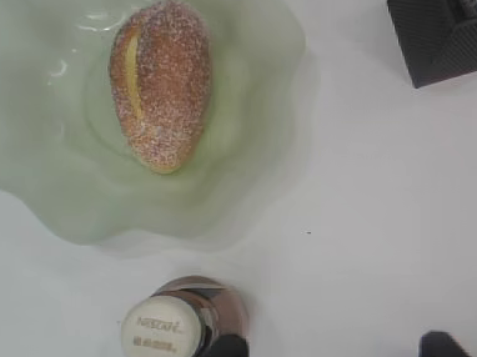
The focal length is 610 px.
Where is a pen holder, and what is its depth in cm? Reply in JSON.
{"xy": [443, 43], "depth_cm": 37.3}
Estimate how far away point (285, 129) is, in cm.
42.1
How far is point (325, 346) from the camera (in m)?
0.43
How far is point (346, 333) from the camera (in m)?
0.43
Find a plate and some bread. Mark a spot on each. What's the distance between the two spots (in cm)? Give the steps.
Plate: pixel (44, 141), depth: about 41.3 cm
Bread: pixel (161, 68), depth: about 37.8 cm
Difference in the image plane: about 9.6 cm
Depth difference = 41.3 - 37.8 = 3.5 cm
Total distance = sqrt(difference in the image plane^2 + depth difference^2) = sqrt(9.6^2 + 3.5^2) = 10.2 cm
